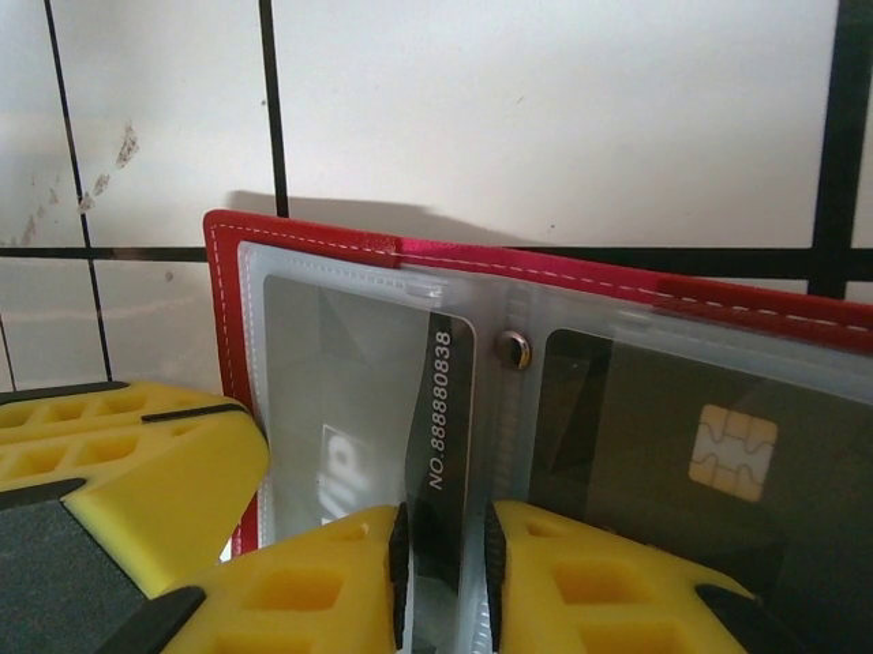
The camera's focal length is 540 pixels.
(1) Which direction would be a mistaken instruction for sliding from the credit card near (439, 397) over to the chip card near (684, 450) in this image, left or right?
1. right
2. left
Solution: 2
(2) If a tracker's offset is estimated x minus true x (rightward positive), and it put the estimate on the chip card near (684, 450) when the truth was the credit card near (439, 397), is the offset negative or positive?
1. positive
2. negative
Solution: 1
